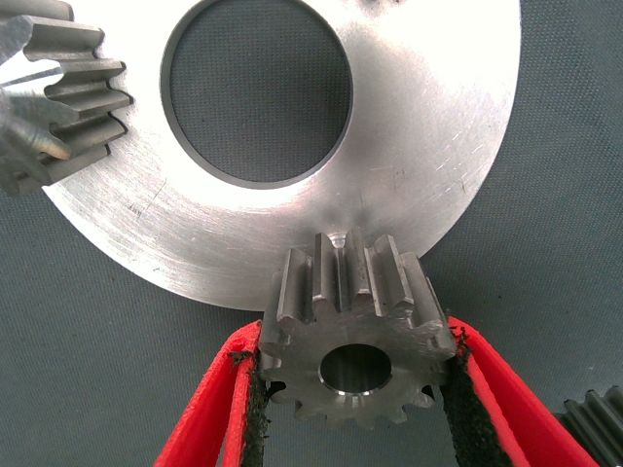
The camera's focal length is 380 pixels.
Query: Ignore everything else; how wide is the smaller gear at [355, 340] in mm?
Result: 40
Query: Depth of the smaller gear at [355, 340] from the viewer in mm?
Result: 75
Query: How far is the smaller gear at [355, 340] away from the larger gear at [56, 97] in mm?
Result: 78
